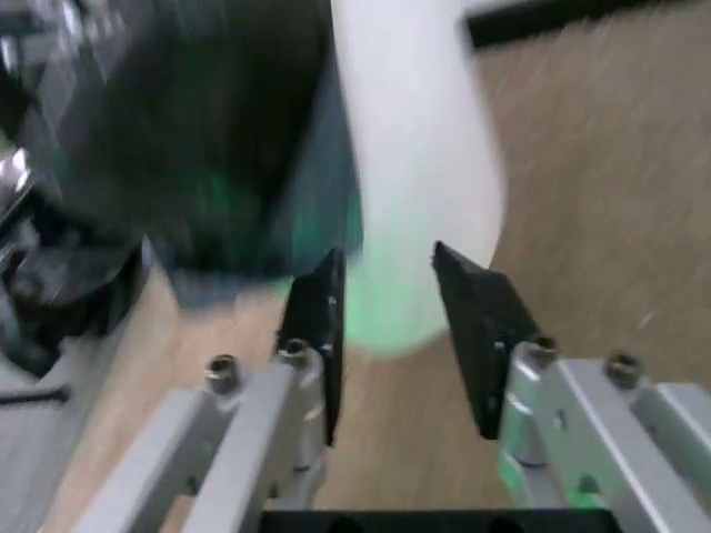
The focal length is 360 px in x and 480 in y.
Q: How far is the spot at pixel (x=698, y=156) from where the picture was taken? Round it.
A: 14 in
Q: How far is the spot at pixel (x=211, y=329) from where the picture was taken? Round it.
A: 25 in
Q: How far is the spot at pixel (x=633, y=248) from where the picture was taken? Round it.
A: 14 in
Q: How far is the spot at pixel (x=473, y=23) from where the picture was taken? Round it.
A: 20 in
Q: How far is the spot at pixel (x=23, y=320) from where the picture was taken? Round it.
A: 28 in
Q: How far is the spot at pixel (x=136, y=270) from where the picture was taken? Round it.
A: 33 in
